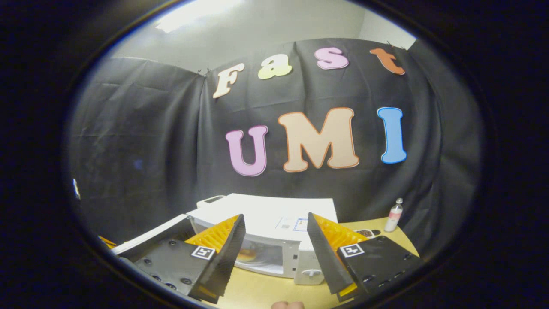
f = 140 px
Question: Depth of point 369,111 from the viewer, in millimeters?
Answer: Around 513 millimeters.

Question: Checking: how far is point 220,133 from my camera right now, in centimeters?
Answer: Around 84.2 centimeters.

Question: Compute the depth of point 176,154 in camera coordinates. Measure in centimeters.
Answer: Around 76.5 centimeters.

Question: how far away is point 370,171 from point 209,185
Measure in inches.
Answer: Around 40.5 inches.

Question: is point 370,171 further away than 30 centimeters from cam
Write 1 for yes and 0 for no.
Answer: 1

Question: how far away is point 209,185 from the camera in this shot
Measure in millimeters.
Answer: Around 915 millimeters.

